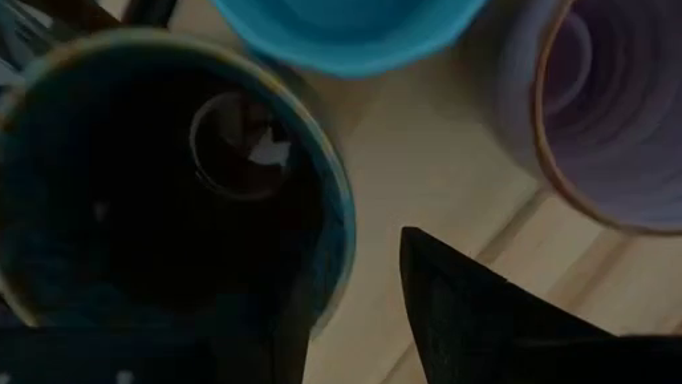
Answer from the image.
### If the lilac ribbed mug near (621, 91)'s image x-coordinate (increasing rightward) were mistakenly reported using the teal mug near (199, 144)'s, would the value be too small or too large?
too small

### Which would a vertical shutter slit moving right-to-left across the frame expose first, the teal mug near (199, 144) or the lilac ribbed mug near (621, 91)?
the lilac ribbed mug

